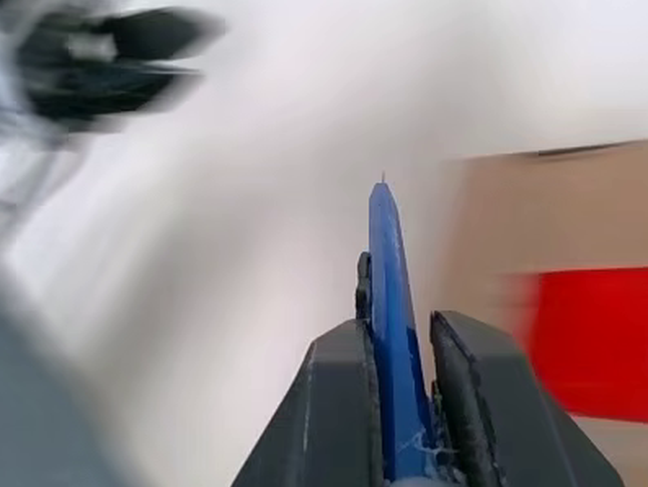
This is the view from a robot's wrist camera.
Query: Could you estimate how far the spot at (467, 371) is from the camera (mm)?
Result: 73 mm.
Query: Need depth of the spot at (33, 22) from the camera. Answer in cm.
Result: 31.1 cm.
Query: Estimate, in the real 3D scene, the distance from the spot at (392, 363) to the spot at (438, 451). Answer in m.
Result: 0.015 m.
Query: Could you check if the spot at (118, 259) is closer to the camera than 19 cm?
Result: No.
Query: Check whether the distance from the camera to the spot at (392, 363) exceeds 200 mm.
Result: No.
